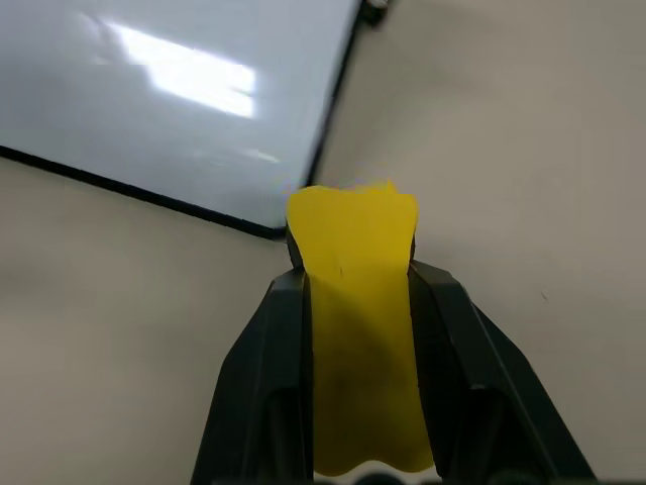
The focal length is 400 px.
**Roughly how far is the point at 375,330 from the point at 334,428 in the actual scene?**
2.2 centimeters

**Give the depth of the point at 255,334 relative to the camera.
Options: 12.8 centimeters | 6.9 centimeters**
6.9 centimeters

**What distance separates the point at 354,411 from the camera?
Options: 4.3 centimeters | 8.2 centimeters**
8.2 centimeters

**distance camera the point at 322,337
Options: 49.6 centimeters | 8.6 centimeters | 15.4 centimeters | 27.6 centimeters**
8.6 centimeters

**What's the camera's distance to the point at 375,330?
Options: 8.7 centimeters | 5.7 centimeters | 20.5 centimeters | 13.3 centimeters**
8.7 centimeters

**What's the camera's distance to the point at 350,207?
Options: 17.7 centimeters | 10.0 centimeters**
10.0 centimeters

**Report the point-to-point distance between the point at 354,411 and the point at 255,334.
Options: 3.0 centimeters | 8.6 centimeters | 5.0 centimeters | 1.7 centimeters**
3.0 centimeters

